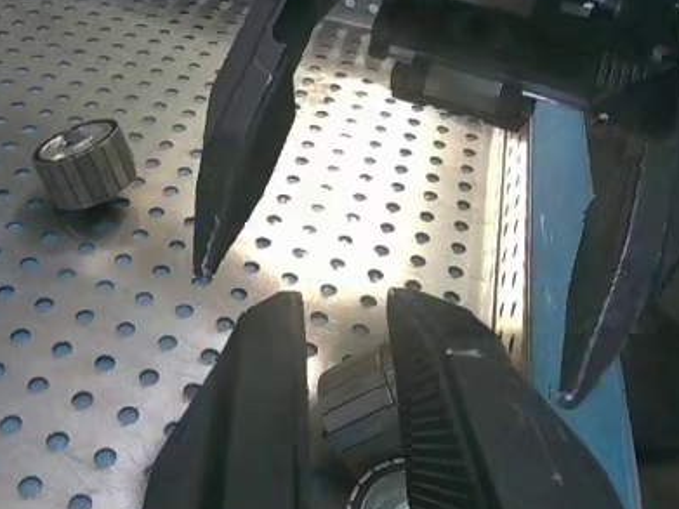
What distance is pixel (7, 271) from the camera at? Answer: 226 mm.
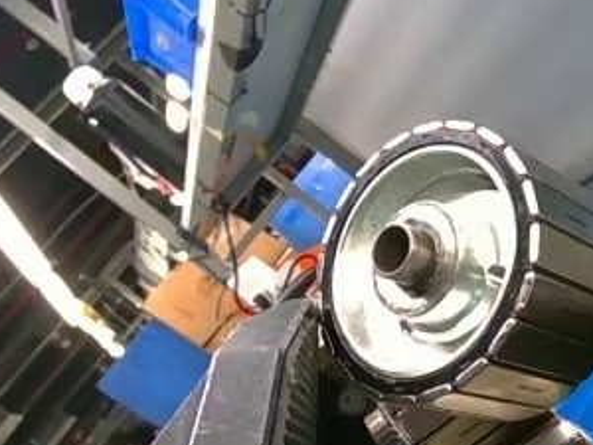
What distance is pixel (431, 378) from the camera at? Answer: 94 mm.
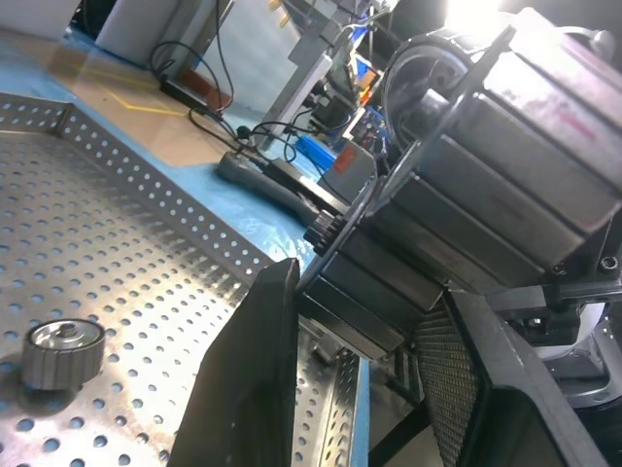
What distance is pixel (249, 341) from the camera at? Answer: 67 mm.
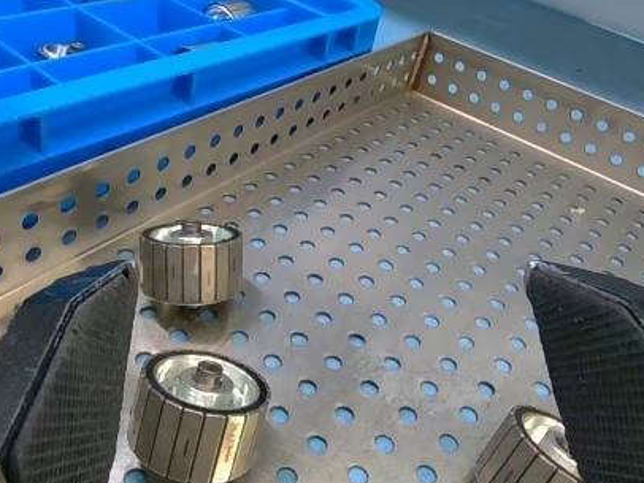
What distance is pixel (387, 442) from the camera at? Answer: 192 mm.
